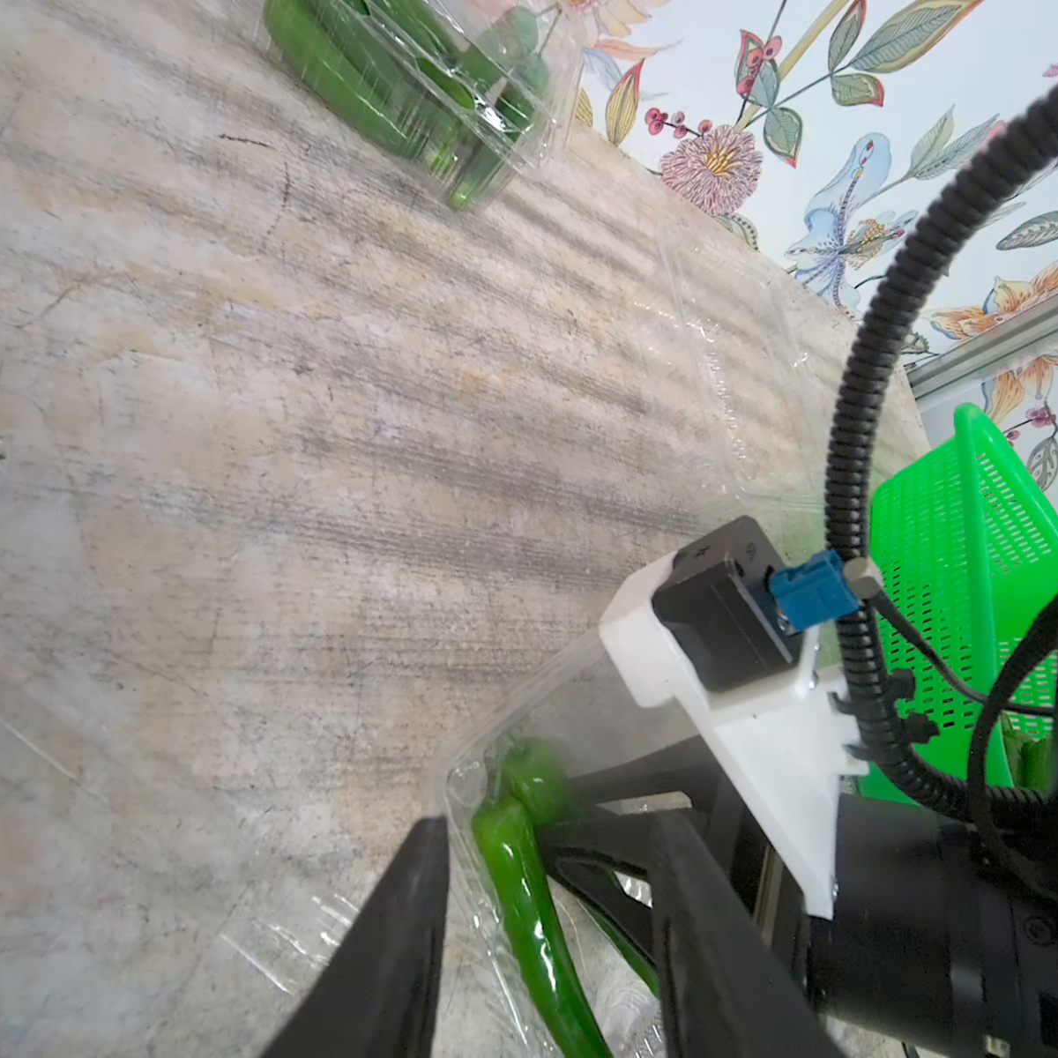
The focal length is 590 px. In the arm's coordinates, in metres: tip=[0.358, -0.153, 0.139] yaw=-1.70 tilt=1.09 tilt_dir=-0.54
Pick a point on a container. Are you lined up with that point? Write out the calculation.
Container: pixel (453, 78)
Going straight down, the gripper lands at: (305, 848)
Gap right in the picture ≈ -0.007 m (measured in the arm's xy plane; from this camera angle, the point appears right of the landing spot)
Gap up in the picture ≈ 0.299 m
Picture right, in the arm's axes = (cos(yaw), sin(yaw)) = (cos(-1.70), sin(-1.70)) = (-0.129, -0.992)
Picture up, in the arm's axes = (-sin(yaw), cos(yaw)) = (0.992, -0.129)
Move = gap right · picture right + gap up · picture up = -0.007 · (-0.129, -0.992) + 0.299 · (0.992, -0.129) = (0.298, -0.032) m
Target = tip + move = (0.358, -0.153) + (0.298, -0.032) = (0.656, -0.185) m
Length of the move = √(0.298² + (-0.032)²) = 0.300 m
Lined up (within 0.02 m)? 0.300 ≥ 0.02, so no
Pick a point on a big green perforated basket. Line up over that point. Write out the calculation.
Big green perforated basket: pixel (977, 553)
Going straight down, the gripper lands at: (305, 848)
Gap right in the picture ≈ 0.358 m
Gap up in the picture ≈ 0.153 m
Picture right, in the arm's axes = (cos(yaw), sin(yaw)) = (cos(-1.70), sin(-1.70)) = (-0.129, -0.992)
Picture up, in the arm's axes = (-sin(yaw), cos(yaw)) = (0.992, -0.129)
Move = gap right · picture right + gap up · picture up = 0.358 · (-0.129, -0.992) + 0.153 · (0.992, -0.129) = (0.106, -0.375) m
Target = tip + move = (0.358, -0.153) + (0.106, -0.375) = (0.464, -0.528) m
Length of the move = √(0.106² + (-0.375)²) = 0.390 m
Lined up before moving (within 0.02 m)? 0.390 ≥ 0.02, so no
